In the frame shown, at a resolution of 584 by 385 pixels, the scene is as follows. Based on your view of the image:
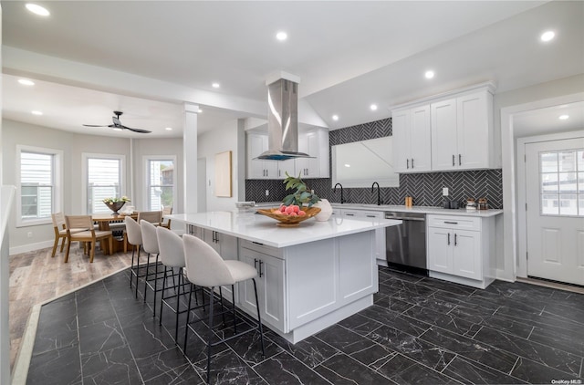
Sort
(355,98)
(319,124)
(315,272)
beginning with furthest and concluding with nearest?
(319,124), (355,98), (315,272)

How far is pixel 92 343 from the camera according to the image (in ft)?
7.79

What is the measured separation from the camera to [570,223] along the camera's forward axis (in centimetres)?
343

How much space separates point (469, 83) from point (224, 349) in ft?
13.4

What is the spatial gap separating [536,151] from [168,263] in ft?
14.7

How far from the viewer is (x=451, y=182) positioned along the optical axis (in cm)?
416

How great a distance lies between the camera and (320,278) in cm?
245

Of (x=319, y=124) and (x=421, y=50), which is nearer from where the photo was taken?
(x=421, y=50)

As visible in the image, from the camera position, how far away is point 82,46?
289cm

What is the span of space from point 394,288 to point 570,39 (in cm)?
312

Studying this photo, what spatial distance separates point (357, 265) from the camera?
2775 millimetres

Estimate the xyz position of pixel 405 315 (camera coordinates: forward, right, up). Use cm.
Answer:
(275, 109, -118)

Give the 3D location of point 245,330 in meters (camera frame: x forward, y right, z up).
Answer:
(2.52, -0.41, -1.21)

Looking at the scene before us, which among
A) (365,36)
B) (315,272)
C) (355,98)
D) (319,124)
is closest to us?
(315,272)

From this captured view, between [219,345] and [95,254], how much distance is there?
4486mm

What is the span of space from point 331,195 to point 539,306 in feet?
12.2

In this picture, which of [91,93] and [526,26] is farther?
[91,93]

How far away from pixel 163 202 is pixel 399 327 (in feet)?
23.4

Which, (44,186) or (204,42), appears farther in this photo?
(44,186)

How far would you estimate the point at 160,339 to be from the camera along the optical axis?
2412 mm

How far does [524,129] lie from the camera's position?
12.0ft

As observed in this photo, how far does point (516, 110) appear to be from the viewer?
11.5 ft

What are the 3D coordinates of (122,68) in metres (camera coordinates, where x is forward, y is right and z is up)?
(3.43, -2.02, 1.48)
